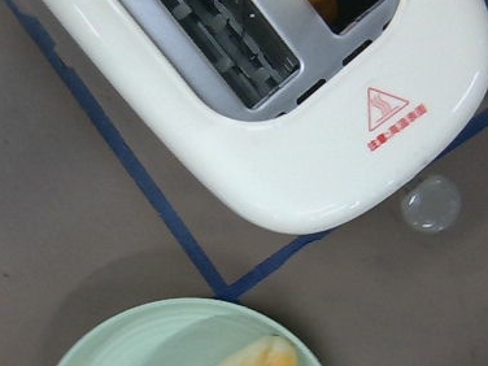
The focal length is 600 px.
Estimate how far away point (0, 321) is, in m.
0.393
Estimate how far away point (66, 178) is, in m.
0.380
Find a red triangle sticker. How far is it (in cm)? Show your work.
Location: (384, 104)
Edge pixels: (369, 109), (402, 109)
Apparent span = 402 − 369 = 33 px
True span ≈ 1.3 cm
Depth = focal length × true span ÷ apparent span = 600 × 1.3 ÷ 33 = 23.6 cm
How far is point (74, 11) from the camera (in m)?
0.219
